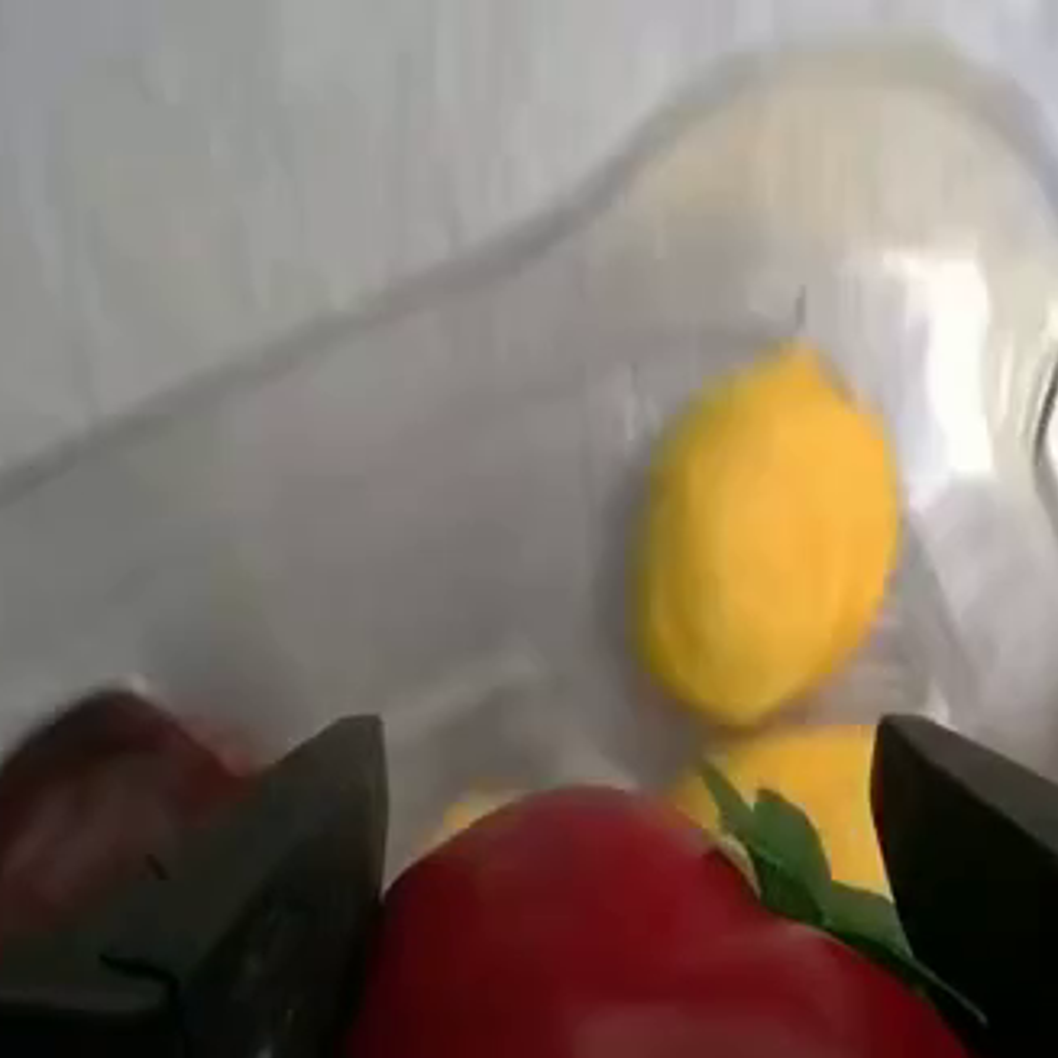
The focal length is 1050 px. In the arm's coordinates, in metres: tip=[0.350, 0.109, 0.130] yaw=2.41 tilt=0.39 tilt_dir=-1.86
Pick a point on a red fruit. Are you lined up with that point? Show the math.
Red fruit: at (609, 1017)
Spot straight below the gripper: (625, 764)
Gap right in the image ~ 0.003 m
Gap up in the image ~ -0.009 m
Image right, in the arm's axes = (cos(yaw), sin(yaw)) = (cos(2.41), sin(2.41)) = (-0.744, 0.668)
Image up, in the arm's axes = (-sin(yaw), cos(yaw)) = (-0.668, -0.744)
Move = gap right * image right + gap up * image up = 0.003 * (-0.744, 0.668) + (-0.009) * (-0.668, -0.744) = (0.004, 0.009) m
Goal = tip + move = (0.350, 0.109) + (0.004, 0.009) = (0.354, 0.118) m
Length of the move = sqrt(0.004**2 + 0.009**2) = 0.010 m
Lined up (within 0.02 m)? 0.010 < 0.02, so yes
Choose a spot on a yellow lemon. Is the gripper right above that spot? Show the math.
Yellow lemon: at (768, 506)
Spot straight below the gripper: (625, 764)
Gap right in the image ~ 0.019 m
Gap up in the image ~ 0.032 m
Image right, in the arm's axes = (cos(yaw), sin(yaw)) = (cos(2.41), sin(2.41)) = (-0.744, 0.668)
Image up, in the arm's axes = (-sin(yaw), cos(yaw)) = (-0.668, -0.744)
Move = gap right * image right + gap up * image up = 0.019 * (-0.744, 0.668) + 0.032 * (-0.668, -0.744) = (-0.036, -0.011) m
Goal = tip + move = (0.350, 0.109) + (-0.036, -0.011) = (0.314, 0.098) m
Length of the move = sqrt((-0.036)**2 + (-0.011)**2) = 0.038 m
Lined up (within 0.02 m)? 0.038 >= 0.02, so no
